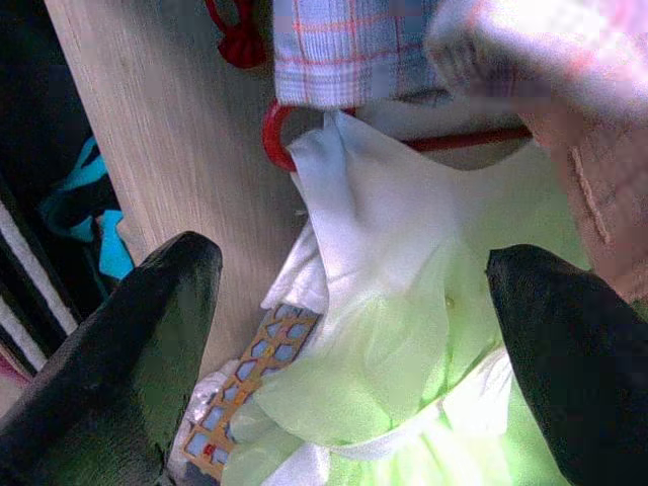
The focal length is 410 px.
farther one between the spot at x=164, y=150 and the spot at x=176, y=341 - The spot at x=164, y=150
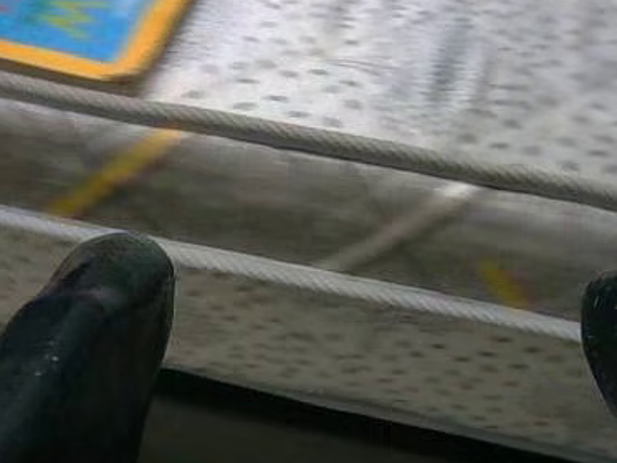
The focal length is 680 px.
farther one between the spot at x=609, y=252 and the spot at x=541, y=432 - The spot at x=541, y=432
